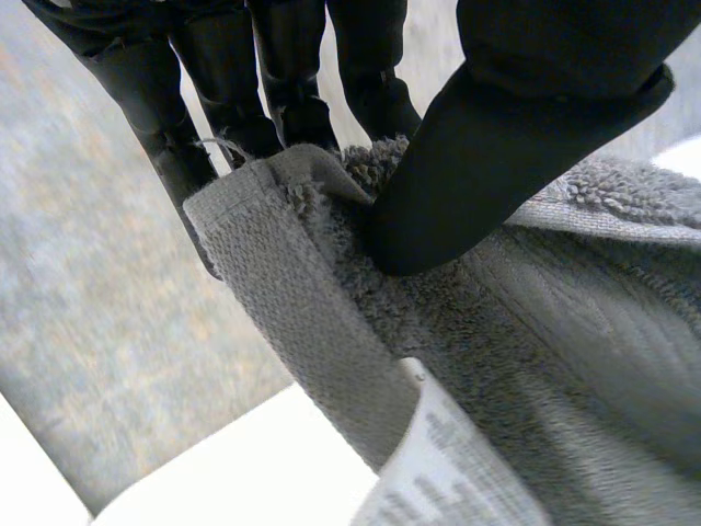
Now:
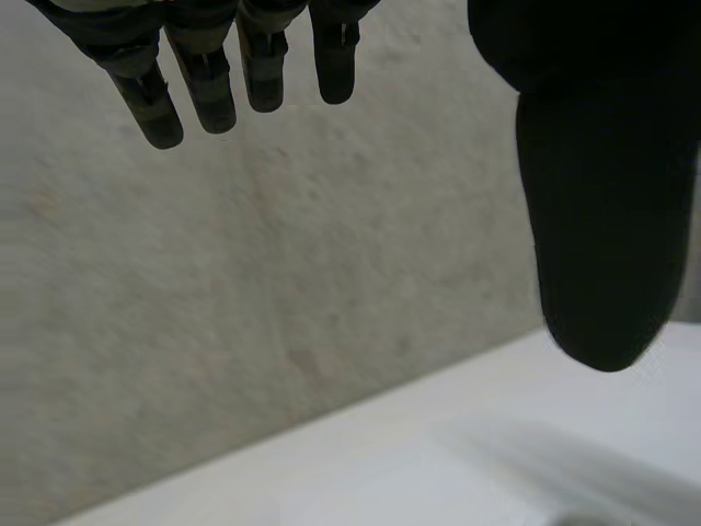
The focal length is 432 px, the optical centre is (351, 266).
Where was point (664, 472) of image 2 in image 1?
out of view
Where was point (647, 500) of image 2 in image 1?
out of view
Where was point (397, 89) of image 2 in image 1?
out of view
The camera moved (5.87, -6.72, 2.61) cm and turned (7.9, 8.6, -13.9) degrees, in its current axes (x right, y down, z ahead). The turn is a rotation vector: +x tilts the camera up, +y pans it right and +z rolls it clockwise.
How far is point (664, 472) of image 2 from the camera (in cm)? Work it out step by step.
In image 1: out of view, so can't triangulate
Depth by eye ≈ 39.7 cm
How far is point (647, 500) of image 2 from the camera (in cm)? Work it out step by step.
In image 1: out of view, so can't triangulate
Depth by eye ≈ 37.2 cm
